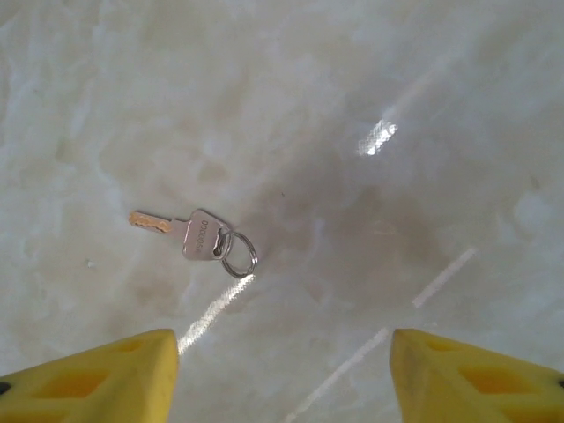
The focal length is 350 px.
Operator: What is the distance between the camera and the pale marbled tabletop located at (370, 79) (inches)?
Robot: Close to 5.8 in.
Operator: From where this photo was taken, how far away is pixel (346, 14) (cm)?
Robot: 14.5 cm or so.
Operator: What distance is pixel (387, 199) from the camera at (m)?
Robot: About 0.151 m.
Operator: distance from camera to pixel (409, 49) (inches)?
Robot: Approximately 5.6 in.
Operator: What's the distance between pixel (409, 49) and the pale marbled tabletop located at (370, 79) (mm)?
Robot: The distance is about 19 mm.
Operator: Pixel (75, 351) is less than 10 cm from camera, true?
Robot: nope
